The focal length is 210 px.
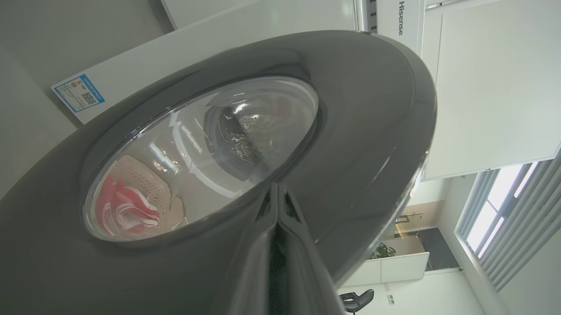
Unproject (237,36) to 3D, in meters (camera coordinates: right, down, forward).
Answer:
(-0.080, -0.240, 0.380)

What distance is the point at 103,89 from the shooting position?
0.399 meters

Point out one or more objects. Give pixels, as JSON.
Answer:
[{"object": "dark chair", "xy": [356, 299]}, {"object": "window", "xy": [504, 210]}]

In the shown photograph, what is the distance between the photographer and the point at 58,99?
40.1 cm

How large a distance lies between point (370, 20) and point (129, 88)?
469mm

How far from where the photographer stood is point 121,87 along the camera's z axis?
402mm

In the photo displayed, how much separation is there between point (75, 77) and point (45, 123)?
0.133 meters

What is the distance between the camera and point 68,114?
0.418 m

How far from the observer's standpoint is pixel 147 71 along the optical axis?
39.1 centimetres

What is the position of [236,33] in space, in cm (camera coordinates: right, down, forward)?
(-8.0, -24.5, 37.7)

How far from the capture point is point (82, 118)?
42.4 cm

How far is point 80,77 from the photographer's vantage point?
0.387m

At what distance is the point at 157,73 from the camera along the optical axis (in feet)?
1.298

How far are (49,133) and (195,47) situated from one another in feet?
1.229
